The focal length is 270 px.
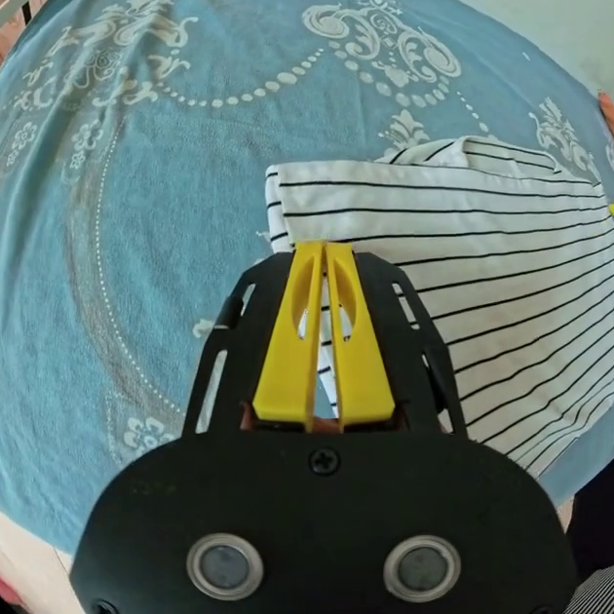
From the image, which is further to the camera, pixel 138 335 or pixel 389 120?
pixel 389 120

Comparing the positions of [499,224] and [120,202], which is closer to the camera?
[120,202]

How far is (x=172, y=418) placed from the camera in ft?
0.86

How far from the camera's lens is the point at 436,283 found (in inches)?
11.78

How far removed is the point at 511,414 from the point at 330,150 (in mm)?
416

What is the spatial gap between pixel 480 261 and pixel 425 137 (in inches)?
8.42

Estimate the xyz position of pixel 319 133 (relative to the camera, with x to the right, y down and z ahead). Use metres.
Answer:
(0.014, -0.232, 0.319)

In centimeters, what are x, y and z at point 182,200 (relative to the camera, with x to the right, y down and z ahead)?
(-14.7, -11.8, 28.3)

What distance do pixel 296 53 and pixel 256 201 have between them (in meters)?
0.30

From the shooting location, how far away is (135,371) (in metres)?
0.26

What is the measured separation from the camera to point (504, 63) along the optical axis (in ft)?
1.37

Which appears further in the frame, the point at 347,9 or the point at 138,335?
the point at 347,9

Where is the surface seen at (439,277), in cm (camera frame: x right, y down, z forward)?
(15.6, -3.1, 30.1)

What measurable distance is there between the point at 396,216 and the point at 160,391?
328 millimetres

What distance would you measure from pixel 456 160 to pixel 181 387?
0.47 metres

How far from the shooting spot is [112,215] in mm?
268

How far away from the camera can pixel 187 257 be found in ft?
0.92

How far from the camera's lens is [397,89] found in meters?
0.35

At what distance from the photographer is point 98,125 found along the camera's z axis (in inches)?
10.48

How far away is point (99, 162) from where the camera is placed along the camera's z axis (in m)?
0.27

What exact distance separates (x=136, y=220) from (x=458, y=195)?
42.0 cm
